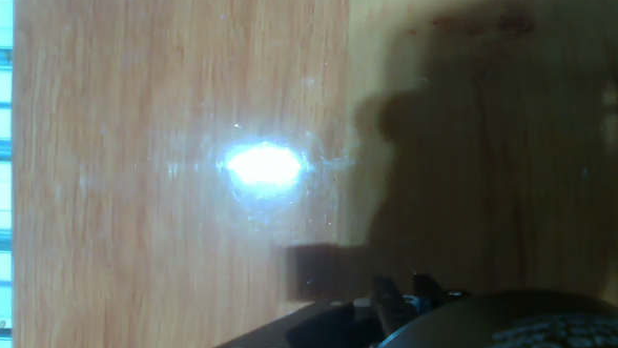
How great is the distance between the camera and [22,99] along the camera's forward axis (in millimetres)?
239

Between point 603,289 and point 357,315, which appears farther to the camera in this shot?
point 603,289

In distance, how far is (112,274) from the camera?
24.2cm

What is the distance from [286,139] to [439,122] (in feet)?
0.26

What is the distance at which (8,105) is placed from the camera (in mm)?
240

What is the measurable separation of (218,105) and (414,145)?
0.329 feet

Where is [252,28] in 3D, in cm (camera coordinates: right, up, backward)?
(-2.8, 7.1, -23.6)

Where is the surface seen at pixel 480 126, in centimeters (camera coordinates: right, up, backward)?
(8.6, 2.4, -23.8)

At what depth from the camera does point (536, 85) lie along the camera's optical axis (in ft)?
0.78

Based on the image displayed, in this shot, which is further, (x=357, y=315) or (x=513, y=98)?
(x=513, y=98)

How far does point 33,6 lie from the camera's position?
23.7 cm

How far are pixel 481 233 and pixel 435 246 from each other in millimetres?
24

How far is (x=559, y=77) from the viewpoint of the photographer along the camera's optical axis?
0.24 meters

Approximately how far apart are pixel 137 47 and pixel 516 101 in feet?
0.62

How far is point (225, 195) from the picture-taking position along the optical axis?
24.0 cm

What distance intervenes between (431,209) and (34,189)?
0.20 m

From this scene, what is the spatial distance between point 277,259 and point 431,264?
0.257 ft

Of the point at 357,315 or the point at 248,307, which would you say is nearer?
the point at 357,315

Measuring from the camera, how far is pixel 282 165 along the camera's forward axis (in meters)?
0.24

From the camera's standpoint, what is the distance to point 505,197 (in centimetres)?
23.9

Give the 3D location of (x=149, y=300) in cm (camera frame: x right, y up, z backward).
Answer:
(-8.0, -6.4, -24.3)
